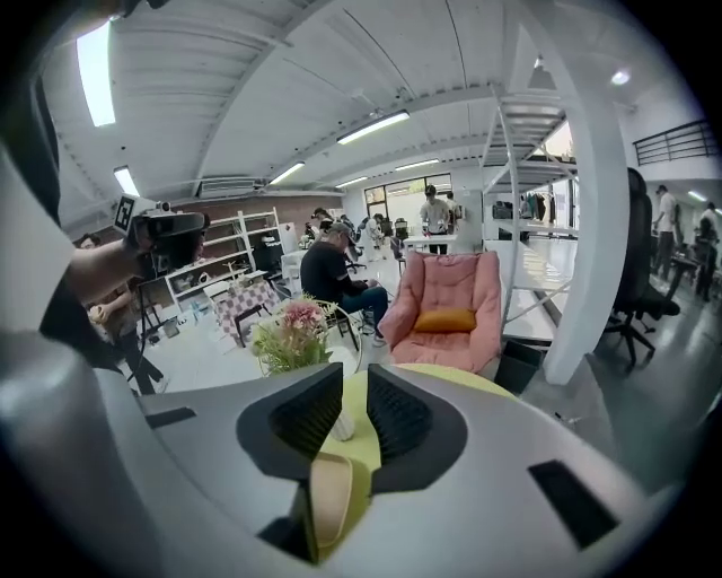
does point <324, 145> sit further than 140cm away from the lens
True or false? True
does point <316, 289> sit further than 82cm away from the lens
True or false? True
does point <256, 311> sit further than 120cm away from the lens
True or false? True
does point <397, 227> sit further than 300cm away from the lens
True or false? True
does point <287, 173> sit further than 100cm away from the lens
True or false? True
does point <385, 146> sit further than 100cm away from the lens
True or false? True
